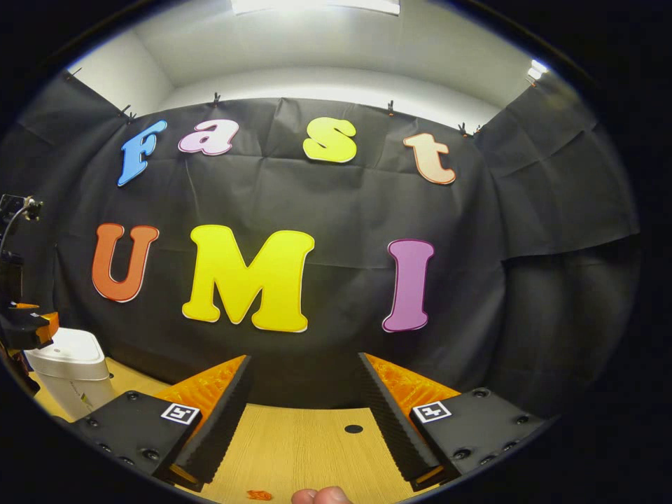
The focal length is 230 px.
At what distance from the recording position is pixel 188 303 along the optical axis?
50.4 centimetres

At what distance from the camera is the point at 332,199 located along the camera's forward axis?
0.649 meters

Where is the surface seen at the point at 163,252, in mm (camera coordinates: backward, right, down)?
(-510, -496, -3)

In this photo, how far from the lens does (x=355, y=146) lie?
0.737 meters

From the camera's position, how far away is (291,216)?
61.2 cm

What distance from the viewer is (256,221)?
1.936 feet

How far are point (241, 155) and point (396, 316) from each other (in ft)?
2.462

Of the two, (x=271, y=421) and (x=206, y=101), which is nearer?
(x=271, y=421)

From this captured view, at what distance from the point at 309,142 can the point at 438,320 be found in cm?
80.0

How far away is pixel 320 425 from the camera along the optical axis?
1.595 feet

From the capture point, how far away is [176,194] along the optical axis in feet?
1.805

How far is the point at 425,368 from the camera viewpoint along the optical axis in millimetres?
611

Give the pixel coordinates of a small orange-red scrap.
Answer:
[260,494]

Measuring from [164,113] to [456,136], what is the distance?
1398 millimetres

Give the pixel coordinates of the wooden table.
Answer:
[305,447]

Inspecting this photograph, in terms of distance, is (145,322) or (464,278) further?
(464,278)

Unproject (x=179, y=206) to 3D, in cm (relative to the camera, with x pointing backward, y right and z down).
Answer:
(-54.8, -46.8, -16.3)

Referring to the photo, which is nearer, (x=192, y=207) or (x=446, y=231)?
(x=192, y=207)

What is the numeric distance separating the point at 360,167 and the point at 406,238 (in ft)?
1.014
